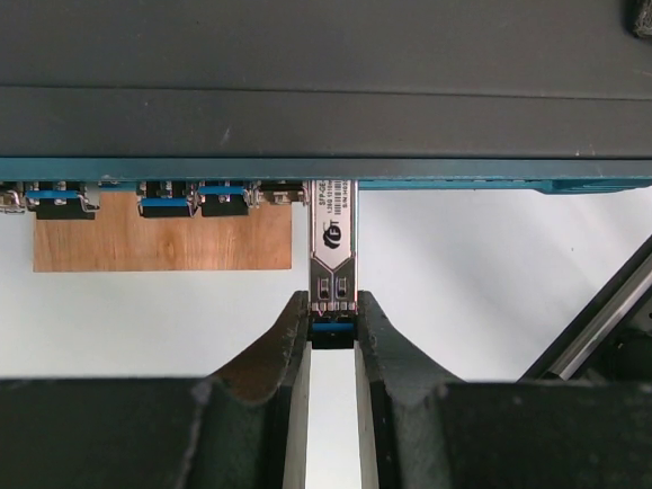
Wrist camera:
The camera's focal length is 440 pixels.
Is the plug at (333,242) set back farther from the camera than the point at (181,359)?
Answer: no
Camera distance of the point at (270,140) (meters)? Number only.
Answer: 0.105
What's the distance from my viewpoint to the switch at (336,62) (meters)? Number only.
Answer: 0.106
